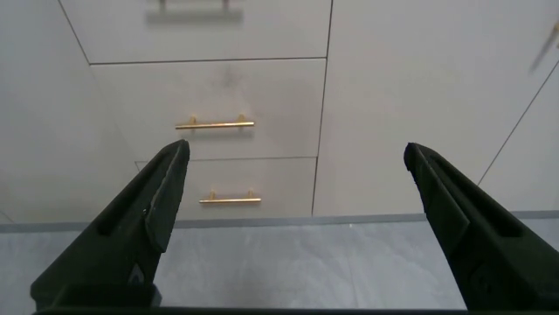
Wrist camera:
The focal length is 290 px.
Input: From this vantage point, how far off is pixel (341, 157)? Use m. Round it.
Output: The camera is 0.67m from pixel (341, 157).
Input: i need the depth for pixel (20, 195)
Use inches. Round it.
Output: About 29in from the camera.
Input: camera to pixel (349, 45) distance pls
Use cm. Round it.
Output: That's 50cm.
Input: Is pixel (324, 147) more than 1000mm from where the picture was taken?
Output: No.
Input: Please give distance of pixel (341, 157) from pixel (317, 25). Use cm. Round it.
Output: 31cm or so.
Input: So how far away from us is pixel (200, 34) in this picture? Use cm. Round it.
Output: Close to 48cm.
